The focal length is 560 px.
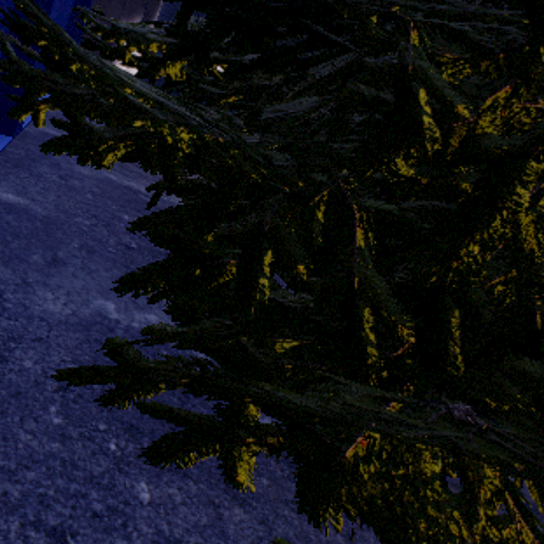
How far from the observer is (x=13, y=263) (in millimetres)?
4595

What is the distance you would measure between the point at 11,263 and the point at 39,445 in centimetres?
220

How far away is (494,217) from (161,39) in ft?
16.9

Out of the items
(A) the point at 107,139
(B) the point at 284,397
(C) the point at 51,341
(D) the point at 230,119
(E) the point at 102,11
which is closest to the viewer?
(B) the point at 284,397

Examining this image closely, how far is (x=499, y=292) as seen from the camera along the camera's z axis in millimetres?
2875

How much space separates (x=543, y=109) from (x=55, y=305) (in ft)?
11.5

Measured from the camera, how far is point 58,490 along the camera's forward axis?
2710 mm

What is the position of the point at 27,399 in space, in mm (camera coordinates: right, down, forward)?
(-1430, 730, 3168)

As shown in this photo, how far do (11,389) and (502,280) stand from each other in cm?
273

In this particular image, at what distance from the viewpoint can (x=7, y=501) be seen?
252 cm

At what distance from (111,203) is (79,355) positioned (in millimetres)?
3982

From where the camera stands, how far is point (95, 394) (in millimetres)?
3500

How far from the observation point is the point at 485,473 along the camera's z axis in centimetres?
293

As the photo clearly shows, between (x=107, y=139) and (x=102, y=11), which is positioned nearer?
(x=107, y=139)

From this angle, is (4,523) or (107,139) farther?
(107,139)

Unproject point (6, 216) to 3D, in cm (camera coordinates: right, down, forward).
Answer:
(-277, -59, 546)

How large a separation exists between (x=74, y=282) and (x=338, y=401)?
3694 mm

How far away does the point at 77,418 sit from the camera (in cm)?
322

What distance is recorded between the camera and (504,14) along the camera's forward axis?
9.78 ft

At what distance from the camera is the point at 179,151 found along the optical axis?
3.47 meters

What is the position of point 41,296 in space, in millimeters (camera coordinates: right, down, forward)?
(-1855, 186, 4294)

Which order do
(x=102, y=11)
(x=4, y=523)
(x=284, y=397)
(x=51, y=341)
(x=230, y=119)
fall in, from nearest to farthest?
(x=284, y=397)
(x=4, y=523)
(x=51, y=341)
(x=230, y=119)
(x=102, y=11)

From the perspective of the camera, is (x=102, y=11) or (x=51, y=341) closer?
(x=51, y=341)
